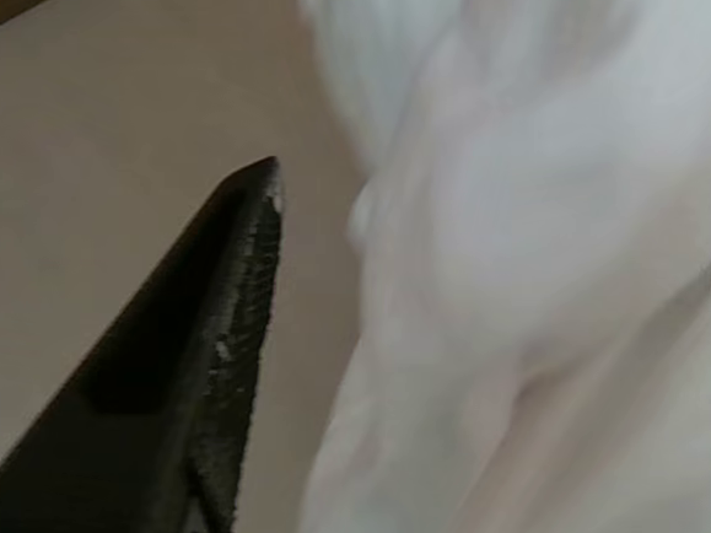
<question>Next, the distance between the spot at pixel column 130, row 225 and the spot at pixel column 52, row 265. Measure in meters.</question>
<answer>0.100 meters.</answer>
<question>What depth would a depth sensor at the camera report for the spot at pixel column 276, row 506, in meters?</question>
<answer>0.825 meters.</answer>
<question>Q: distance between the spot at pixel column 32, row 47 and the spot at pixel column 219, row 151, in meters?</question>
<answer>0.353 meters.</answer>
